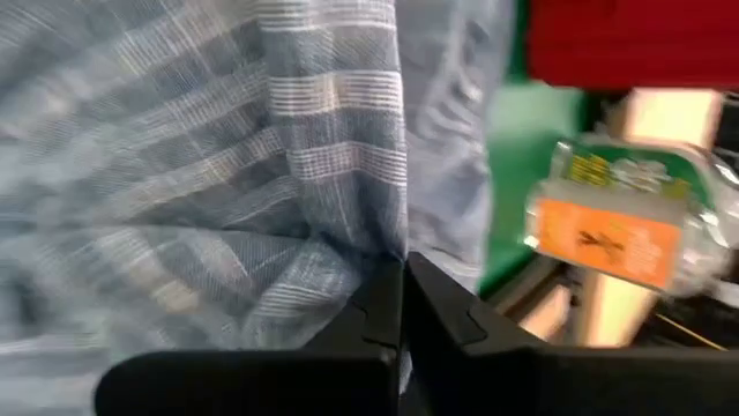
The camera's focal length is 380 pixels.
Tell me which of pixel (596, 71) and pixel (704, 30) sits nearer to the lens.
Pixel (704, 30).

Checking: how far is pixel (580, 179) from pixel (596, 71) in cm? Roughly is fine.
About 14 cm.

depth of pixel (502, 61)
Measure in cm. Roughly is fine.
About 30 cm.

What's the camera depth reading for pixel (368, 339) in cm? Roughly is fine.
About 6 cm.

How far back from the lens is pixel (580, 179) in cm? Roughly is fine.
About 39 cm.

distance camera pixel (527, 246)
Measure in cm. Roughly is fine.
About 42 cm.

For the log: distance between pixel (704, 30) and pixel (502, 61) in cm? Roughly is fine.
About 12 cm.

